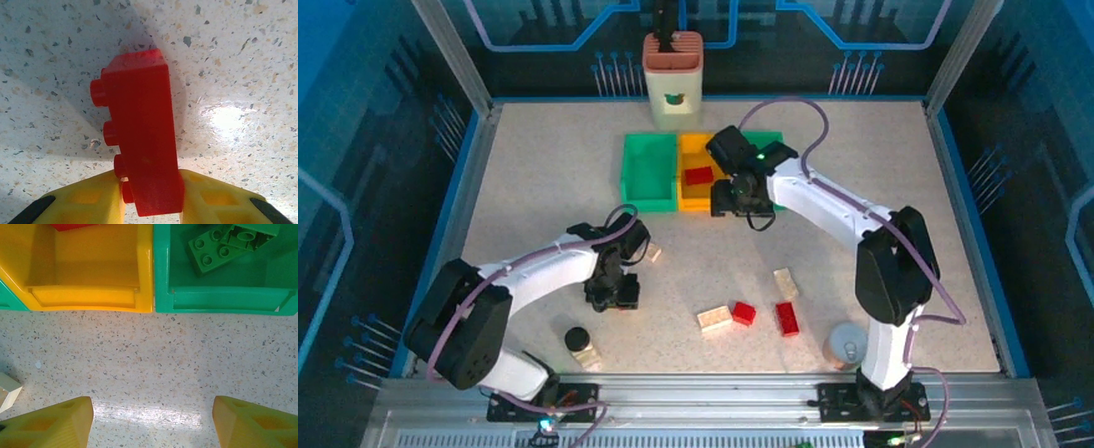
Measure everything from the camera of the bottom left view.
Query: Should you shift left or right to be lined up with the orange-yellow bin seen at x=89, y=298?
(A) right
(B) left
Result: B
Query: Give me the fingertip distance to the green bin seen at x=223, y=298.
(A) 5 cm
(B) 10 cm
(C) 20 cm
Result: B
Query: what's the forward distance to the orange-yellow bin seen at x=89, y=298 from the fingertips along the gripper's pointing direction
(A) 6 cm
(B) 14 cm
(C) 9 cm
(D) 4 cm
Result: C
